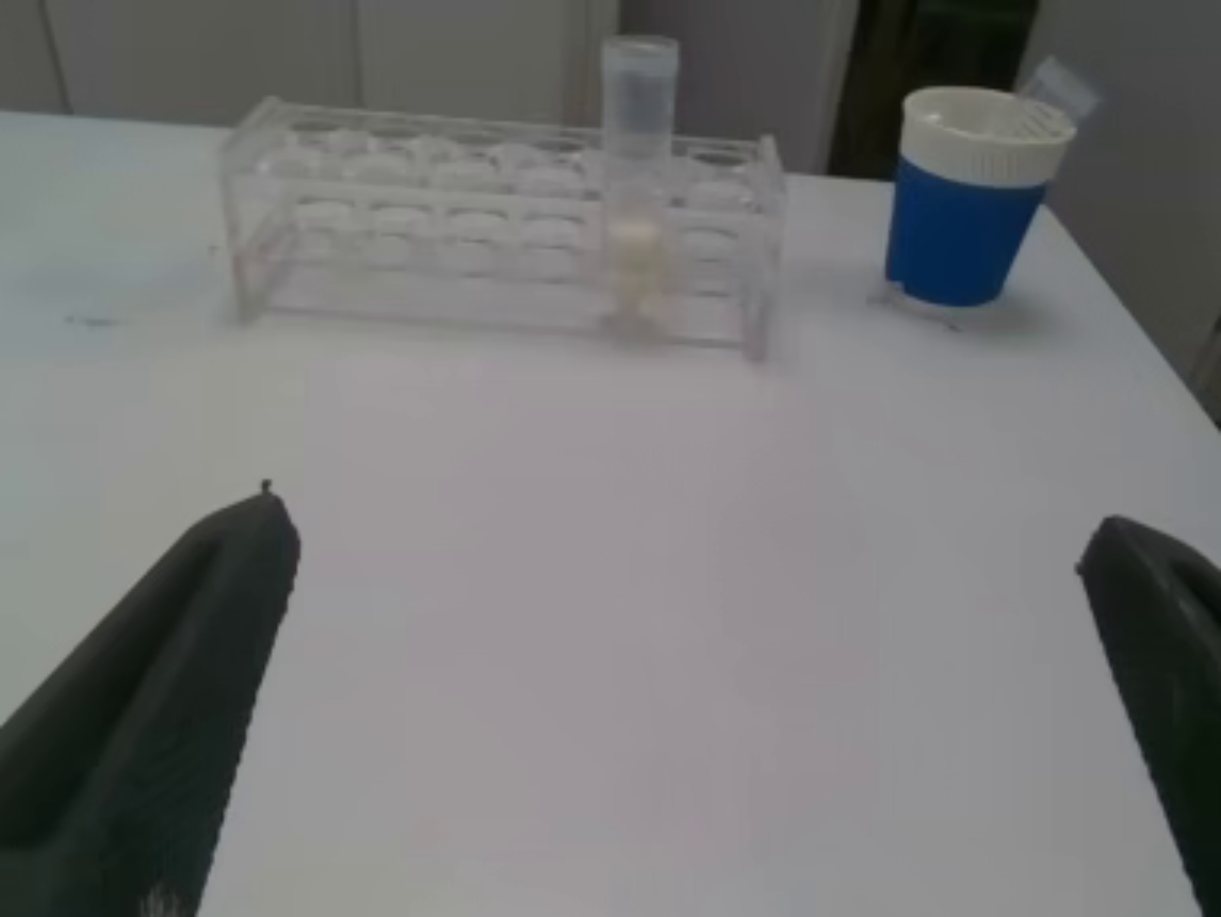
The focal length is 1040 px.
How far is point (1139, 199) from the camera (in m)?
1.47
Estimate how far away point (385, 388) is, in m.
0.43
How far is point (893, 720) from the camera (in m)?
0.31
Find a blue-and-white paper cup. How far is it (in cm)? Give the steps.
Pixel: (982, 138)
Endpoints: (967, 305), (993, 90)
Size in the image = √((993 − 967)² + (305 − 90)²) = 217 px
Actual size ≈ 10.1 cm
Distance from the camera = focal length × actual size ÷ size in the image = 1040 × 10.1 ÷ 217 = 48.4 cm
